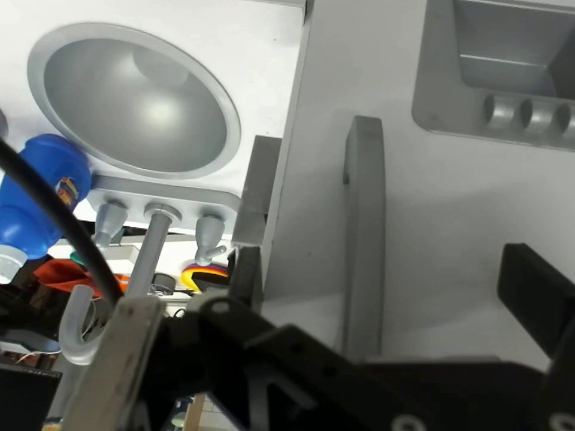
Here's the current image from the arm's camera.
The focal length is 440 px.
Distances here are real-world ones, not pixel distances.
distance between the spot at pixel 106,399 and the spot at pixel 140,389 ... 0.6 cm
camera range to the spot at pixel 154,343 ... 10.0 cm
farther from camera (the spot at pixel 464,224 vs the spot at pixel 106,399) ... the spot at pixel 464,224
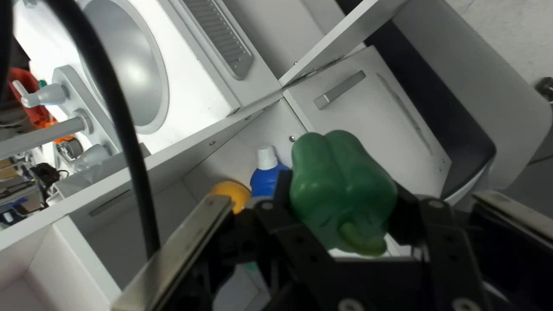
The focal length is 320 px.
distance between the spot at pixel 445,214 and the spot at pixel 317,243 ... 5.7 cm
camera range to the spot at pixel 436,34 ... 37.1 cm
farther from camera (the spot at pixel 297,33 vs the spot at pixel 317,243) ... the spot at pixel 297,33
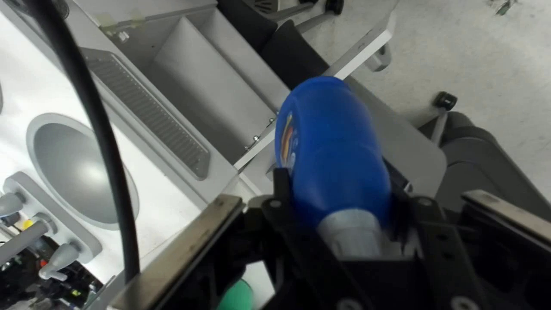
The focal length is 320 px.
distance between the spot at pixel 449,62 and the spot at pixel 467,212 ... 102.1 cm
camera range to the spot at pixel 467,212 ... 11.8 cm
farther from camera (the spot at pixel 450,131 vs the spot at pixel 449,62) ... the spot at pixel 449,62
